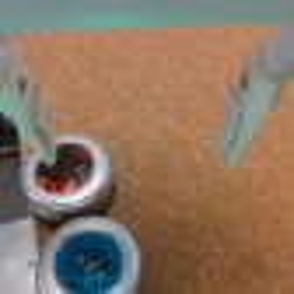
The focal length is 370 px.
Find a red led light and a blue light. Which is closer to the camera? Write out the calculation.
Red led light: pixel (71, 166), depth ≈ 27.0 cm
Blue light: pixel (85, 264), depth ≈ 22.8 cm
Depths: 22.8 < 27.0
Closer to the camera: blue light
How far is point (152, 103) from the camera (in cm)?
35.5
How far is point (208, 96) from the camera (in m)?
0.360
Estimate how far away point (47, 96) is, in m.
0.360
